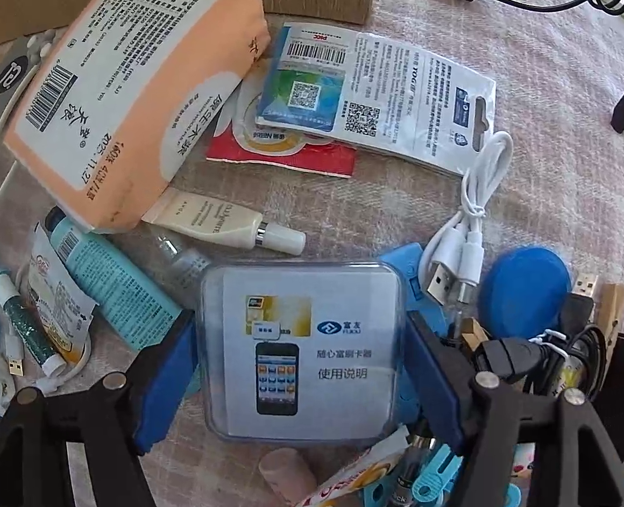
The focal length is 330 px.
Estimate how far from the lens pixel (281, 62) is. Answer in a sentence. In this image, the depth of pixel (281, 62) is roughly 145 mm.
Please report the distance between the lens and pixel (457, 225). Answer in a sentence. Pixel (457, 225) appears at a camera distance of 134 mm.
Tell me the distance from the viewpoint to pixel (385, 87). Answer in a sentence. The distance from the camera to pixel (385, 87) is 144 mm.
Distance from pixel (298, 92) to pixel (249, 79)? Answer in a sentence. The estimated distance from pixel (298, 92) to pixel (249, 79) is 30 mm.
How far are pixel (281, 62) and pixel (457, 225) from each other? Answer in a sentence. The distance from pixel (281, 62) to pixel (457, 225) is 115 mm.
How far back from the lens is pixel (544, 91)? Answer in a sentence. In camera coordinates, pixel (544, 91) has a depth of 142 mm.
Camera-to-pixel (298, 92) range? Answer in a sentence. The depth at pixel (298, 92) is 143 mm.
